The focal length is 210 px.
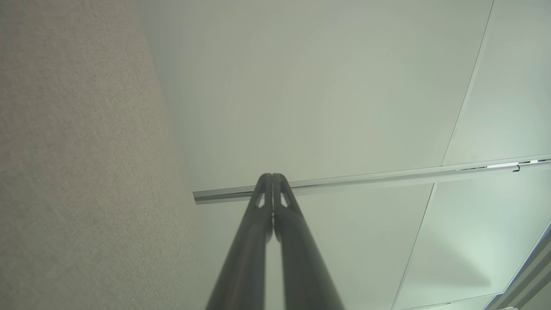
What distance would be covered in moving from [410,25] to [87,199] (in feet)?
2.776

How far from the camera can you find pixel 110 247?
0.200 meters

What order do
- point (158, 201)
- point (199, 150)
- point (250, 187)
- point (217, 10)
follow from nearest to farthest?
1. point (158, 201)
2. point (217, 10)
3. point (199, 150)
4. point (250, 187)

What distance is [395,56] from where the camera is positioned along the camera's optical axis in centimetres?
65.3

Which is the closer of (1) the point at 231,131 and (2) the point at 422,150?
(1) the point at 231,131

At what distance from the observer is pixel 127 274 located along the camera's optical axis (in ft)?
0.714

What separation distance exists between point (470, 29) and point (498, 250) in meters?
1.342

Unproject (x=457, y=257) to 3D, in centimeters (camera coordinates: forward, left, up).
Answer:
(119.1, -106.3, -54.8)

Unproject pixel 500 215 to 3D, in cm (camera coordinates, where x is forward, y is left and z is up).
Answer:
(105.9, -119.3, -27.3)

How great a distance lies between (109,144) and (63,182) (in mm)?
67

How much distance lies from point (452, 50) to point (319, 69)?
0.446 m

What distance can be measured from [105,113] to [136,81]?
98 mm

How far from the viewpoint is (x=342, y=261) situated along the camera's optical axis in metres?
1.099

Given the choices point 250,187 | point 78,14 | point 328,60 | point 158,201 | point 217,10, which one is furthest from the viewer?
point 250,187

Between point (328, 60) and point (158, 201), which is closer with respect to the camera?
point (158, 201)

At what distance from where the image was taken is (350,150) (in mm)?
797

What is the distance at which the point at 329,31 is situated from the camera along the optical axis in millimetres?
603

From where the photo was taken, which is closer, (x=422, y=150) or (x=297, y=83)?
(x=297, y=83)

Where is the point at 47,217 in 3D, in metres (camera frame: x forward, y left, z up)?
(0.143, 0.167, -0.038)

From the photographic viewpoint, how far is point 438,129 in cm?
79.5

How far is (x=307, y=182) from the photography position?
0.848 metres

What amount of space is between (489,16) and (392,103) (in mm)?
388

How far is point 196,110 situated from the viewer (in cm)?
66.2
